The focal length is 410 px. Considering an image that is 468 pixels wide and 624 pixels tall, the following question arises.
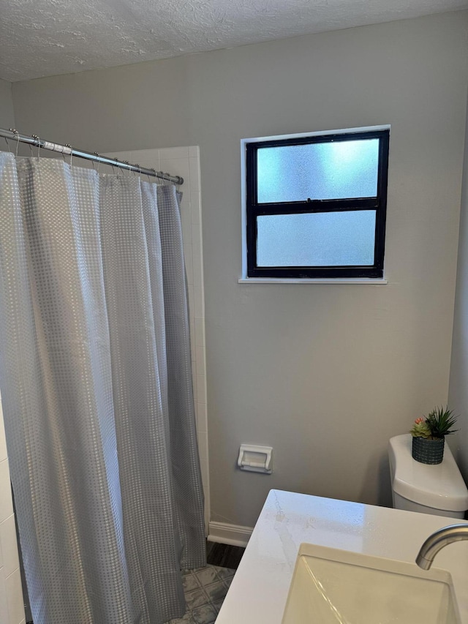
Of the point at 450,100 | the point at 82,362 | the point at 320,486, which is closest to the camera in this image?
the point at 82,362

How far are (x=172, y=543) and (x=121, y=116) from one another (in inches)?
81.2

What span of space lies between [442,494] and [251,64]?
6.32 feet

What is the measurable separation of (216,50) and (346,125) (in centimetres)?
71

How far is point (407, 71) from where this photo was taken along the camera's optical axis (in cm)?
170

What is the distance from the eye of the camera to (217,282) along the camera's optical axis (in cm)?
212

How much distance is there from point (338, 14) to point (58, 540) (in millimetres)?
2206

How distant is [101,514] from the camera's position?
4.47 feet

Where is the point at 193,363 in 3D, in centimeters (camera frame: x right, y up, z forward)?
(-22, -28, 221)

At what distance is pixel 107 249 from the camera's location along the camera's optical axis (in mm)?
1604

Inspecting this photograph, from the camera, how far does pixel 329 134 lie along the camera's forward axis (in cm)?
191

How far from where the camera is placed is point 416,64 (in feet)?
5.54

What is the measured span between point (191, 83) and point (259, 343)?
1317 millimetres

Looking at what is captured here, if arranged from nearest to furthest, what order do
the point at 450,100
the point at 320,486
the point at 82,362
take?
the point at 82,362, the point at 450,100, the point at 320,486

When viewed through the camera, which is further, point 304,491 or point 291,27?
point 304,491

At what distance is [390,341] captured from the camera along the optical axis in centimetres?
189

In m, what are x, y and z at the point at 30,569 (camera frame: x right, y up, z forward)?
(-0.66, -0.83, 1.33)

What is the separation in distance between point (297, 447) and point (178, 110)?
1792 mm

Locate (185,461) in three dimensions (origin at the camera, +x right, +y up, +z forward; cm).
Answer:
(-25, -76, 210)

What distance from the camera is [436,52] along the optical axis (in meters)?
1.66

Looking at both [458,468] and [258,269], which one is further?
[258,269]

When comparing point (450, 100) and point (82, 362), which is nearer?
point (82, 362)

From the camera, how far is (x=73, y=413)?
134 cm
